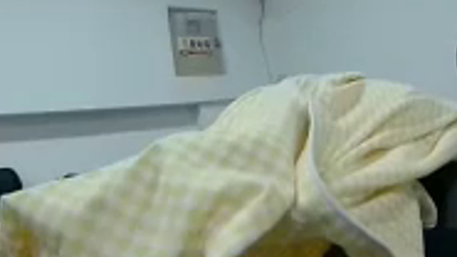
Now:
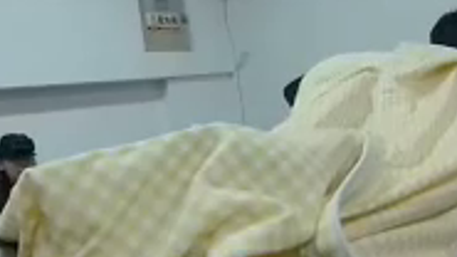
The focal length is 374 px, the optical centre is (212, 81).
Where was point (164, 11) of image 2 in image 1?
[196, 34]
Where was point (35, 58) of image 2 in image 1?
[63, 83]
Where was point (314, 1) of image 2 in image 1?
[350, 20]
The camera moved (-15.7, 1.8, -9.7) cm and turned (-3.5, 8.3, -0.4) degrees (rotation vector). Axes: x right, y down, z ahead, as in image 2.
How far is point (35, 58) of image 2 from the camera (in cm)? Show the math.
In image 1: (63, 83)
Lens distortion: too large to triangulate
Depth by eye ≈ 225.0 cm
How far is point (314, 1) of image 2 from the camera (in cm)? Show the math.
In image 1: (350, 20)
Lens distortion: too large to triangulate
Depth by eye ≈ 267.4 cm
